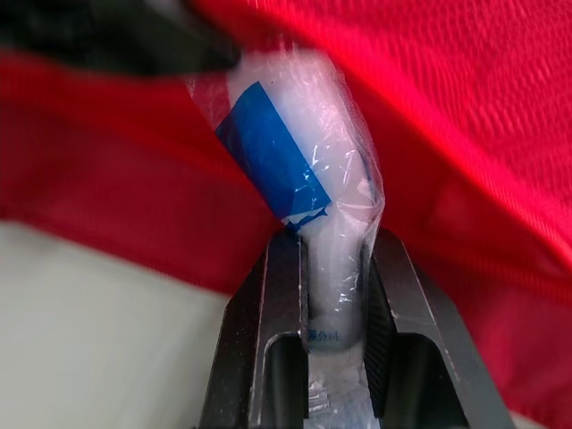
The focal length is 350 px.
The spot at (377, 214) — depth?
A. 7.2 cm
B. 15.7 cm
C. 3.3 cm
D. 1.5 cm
A. 7.2 cm
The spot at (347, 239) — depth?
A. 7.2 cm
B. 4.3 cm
A. 7.2 cm
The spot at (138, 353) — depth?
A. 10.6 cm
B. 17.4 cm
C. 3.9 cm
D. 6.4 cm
A. 10.6 cm
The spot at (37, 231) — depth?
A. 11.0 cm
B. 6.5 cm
A. 11.0 cm
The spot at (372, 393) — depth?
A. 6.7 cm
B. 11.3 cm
A. 6.7 cm
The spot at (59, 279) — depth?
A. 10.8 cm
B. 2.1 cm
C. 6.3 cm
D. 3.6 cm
A. 10.8 cm
